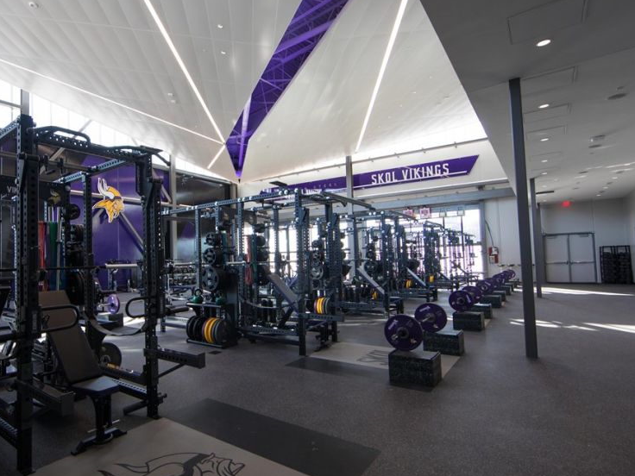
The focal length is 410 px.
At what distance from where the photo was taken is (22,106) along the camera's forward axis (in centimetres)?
1079

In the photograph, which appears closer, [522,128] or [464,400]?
[464,400]

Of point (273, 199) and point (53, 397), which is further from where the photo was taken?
point (273, 199)

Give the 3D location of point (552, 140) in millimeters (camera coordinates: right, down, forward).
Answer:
(3684, -1604, 7848)

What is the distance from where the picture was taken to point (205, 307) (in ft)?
18.5

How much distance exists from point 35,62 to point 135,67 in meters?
2.27

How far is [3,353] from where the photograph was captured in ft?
9.39

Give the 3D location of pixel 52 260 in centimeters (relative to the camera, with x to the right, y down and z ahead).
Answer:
(-304, 26, 418)

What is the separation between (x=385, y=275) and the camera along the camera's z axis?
9.46 metres

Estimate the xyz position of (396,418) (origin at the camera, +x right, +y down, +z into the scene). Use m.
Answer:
(0.52, 1.32, 3.18)

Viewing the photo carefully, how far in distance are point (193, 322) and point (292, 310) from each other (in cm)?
136

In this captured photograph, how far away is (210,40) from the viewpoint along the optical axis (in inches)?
277

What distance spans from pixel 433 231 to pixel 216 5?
8168mm

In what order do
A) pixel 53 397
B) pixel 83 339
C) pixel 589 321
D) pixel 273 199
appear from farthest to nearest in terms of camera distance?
1. pixel 589 321
2. pixel 273 199
3. pixel 83 339
4. pixel 53 397

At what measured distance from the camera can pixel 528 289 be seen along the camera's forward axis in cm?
511

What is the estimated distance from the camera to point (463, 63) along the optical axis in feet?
15.3

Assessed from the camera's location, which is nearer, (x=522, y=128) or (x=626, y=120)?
(x=522, y=128)

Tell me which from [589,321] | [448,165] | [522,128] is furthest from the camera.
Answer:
[448,165]

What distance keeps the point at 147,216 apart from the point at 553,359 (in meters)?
4.65

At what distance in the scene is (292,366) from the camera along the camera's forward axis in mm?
4542

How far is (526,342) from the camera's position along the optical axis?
17.2ft

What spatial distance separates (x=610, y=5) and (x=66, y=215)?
16.3ft

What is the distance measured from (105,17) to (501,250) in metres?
14.8
